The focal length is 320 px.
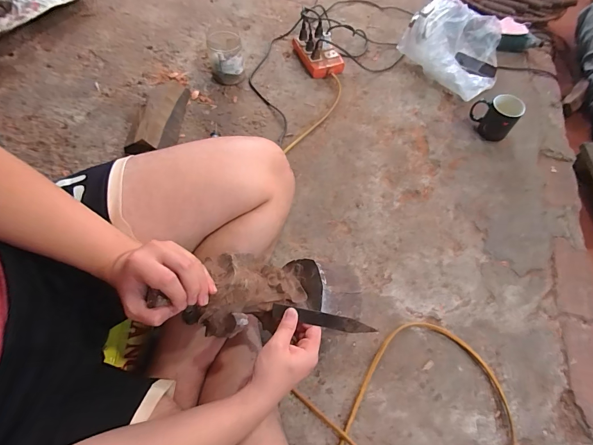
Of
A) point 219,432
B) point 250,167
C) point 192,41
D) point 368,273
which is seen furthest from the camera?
point 192,41

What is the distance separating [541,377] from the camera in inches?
22.46

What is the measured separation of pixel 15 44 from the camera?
2.917 ft

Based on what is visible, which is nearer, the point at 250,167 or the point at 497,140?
the point at 250,167

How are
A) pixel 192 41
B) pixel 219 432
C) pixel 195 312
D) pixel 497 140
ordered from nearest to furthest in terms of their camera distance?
pixel 219 432 < pixel 195 312 < pixel 497 140 < pixel 192 41

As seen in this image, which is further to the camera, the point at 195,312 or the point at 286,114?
the point at 286,114

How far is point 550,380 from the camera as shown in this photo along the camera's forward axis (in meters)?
0.566

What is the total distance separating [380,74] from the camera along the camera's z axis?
0.945 m

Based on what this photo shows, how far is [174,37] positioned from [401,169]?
0.780 meters

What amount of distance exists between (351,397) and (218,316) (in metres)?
0.312

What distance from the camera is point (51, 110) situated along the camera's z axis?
811 mm

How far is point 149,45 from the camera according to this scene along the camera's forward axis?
0.948 m

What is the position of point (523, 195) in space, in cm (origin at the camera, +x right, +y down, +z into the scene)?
(56.4, -6.6, 74.5)

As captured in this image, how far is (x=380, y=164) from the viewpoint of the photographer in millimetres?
804

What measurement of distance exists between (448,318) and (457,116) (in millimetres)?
575

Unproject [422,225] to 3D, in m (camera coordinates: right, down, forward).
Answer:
(0.300, 0.007, 0.731)

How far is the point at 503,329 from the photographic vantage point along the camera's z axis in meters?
0.611

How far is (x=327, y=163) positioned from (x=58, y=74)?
719 millimetres

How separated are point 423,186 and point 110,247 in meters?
0.668

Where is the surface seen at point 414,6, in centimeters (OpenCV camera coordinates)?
(41.9, -76.5, 108.7)

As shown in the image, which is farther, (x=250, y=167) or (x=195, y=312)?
(x=250, y=167)

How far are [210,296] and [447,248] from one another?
53.8 cm

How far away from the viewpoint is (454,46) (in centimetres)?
103.0
